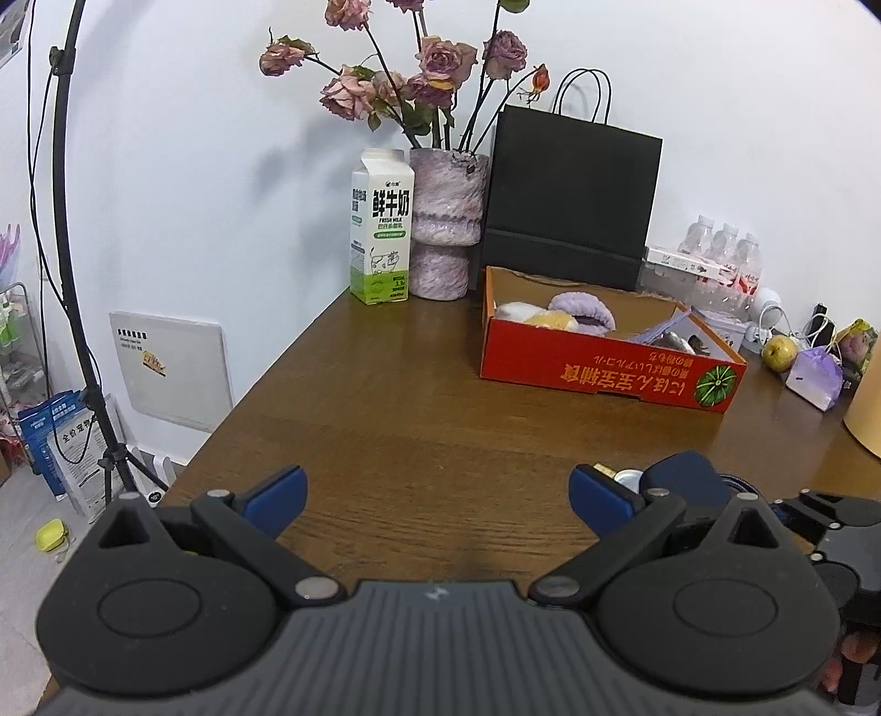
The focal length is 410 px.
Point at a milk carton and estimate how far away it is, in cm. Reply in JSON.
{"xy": [384, 177], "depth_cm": 53.2}
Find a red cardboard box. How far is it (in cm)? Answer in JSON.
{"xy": [524, 354], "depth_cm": 42.1}
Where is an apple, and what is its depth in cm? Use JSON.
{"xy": [778, 354], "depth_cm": 54.7}
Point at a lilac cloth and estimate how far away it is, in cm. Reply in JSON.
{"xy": [594, 319], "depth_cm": 58.1}
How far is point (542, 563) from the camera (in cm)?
23.8
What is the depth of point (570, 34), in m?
0.52
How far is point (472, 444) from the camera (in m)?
0.34
